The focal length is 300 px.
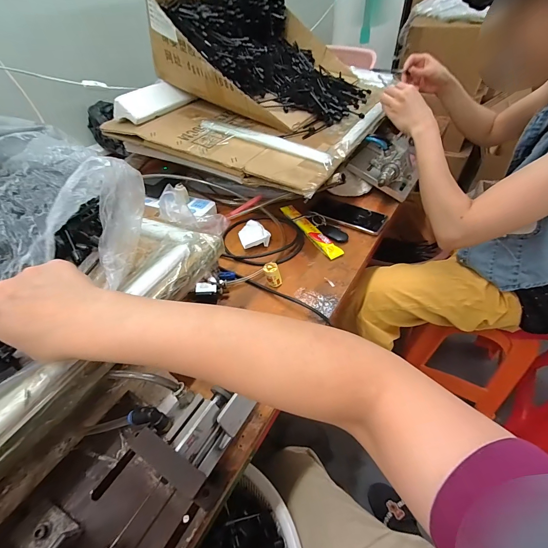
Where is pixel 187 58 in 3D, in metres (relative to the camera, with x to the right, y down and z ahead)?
(-0.193, -0.483, 0.665)

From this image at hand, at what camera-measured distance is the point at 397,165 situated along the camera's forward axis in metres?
0.666

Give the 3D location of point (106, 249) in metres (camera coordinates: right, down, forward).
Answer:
(-0.179, -0.026, 0.316)

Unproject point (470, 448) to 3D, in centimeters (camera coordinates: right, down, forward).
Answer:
(9.9, 8.8, 15.0)

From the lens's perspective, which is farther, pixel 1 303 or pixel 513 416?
pixel 513 416

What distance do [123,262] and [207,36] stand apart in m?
0.630

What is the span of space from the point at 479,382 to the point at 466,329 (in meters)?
0.672

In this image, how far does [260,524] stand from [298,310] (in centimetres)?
32.4

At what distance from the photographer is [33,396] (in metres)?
0.245

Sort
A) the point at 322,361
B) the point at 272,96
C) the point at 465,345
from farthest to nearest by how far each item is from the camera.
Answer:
1. the point at 465,345
2. the point at 272,96
3. the point at 322,361

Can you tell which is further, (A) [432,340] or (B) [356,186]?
(A) [432,340]

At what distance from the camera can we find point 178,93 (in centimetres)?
75.4

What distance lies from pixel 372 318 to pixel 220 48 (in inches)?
27.19

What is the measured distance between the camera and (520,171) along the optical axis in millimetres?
479

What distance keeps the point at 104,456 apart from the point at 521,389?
44.31 inches

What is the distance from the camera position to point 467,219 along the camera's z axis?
531 millimetres

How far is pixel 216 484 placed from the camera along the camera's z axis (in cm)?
30.3

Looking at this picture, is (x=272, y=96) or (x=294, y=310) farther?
(x=272, y=96)

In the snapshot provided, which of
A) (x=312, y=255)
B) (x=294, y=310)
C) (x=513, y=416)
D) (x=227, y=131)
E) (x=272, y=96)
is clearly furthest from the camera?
(x=513, y=416)

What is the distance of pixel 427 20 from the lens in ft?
5.253

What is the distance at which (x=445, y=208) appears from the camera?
0.540 metres

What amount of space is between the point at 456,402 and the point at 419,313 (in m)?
0.506

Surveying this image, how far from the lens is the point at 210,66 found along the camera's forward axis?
0.640m
